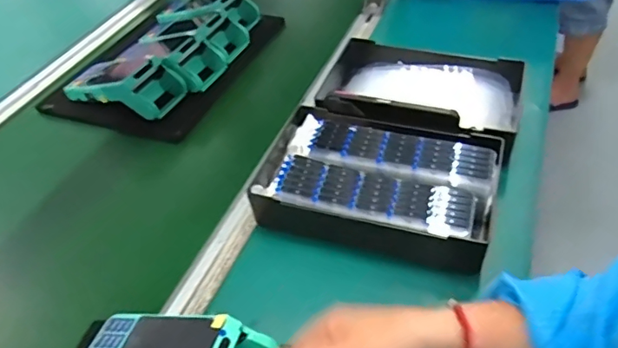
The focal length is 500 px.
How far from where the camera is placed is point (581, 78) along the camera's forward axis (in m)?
1.837

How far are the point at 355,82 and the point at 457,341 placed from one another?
0.450 meters

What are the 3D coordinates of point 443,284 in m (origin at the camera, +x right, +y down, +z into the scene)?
(0.137, 0.112, 0.489)

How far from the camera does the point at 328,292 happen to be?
0.512m

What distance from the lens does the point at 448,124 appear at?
1.897 ft

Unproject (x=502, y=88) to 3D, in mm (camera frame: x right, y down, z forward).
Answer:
(268, -118, 666)

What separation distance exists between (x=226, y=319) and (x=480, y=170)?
300mm

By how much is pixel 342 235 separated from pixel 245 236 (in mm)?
115

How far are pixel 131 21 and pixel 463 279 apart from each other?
2.646 ft

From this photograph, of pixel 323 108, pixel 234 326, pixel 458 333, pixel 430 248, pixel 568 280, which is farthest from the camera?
pixel 323 108

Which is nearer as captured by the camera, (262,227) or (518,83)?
(262,227)

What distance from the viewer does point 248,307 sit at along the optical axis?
51.3 cm

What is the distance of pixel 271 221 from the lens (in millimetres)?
553

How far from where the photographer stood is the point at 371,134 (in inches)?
22.32

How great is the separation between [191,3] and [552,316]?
3.067 feet

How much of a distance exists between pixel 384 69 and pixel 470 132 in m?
0.182

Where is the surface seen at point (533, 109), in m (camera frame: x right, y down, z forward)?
(0.323, -0.092, 0.690)

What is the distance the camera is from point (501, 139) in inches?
21.76

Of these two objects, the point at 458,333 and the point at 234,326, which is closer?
the point at 458,333

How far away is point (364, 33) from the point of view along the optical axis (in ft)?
2.868

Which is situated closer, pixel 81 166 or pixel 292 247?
pixel 292 247

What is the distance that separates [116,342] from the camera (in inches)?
17.74

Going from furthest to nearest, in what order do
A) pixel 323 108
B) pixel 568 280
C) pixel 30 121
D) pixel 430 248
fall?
pixel 30 121 → pixel 323 108 → pixel 430 248 → pixel 568 280
